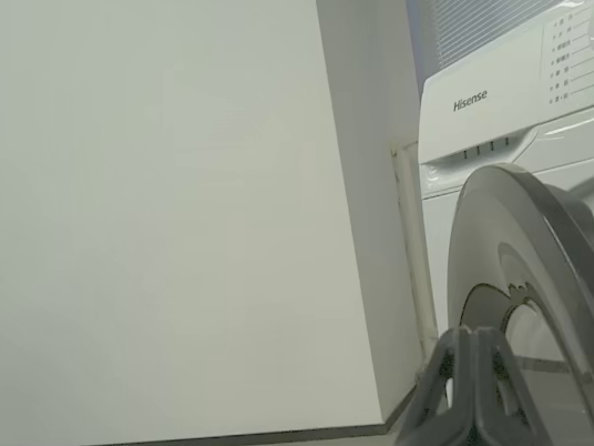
### quick q: the spot at pixel (12, 139) farther from cam than the spot at pixel (582, 118)? (Y/N)
Y.

### Estimate how far from the lens the spot at pixel (122, 367) is. Report lengths in m. Roughly is fine. Reply in plain English.
The camera is 2.0 m from the spot at pixel (122, 367).

### Would you say the spot at pixel (36, 221) sits under 1 m away from the camera? (Y/N)
N.

### Tell which is farther away: the spot at pixel (320, 277) or the spot at pixel (124, 257). Reply in plain English.
The spot at pixel (124, 257) is the more distant one.

### What's the z-distance of the spot at pixel (77, 294) from the camera (m)? Roughly is fine. Reply in plain English.
The camera is 2.0 m from the spot at pixel (77, 294).

### How far is the spot at pixel (122, 367) from the spot at pixel (12, 139) (m)? Roughly is fine. Reply in plain English.
approx 0.8 m

